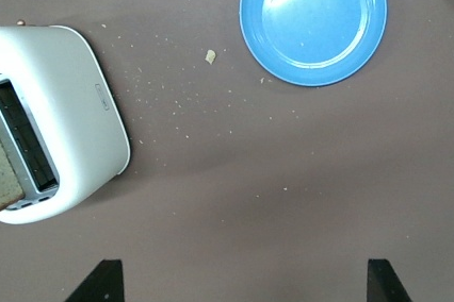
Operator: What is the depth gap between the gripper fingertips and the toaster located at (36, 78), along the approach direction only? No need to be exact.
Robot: ~29 centimetres.
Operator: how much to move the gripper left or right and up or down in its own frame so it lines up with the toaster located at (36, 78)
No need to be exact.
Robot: Left: 25 centimetres / up: 7 centimetres.
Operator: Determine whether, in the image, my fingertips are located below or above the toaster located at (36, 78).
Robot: Below.
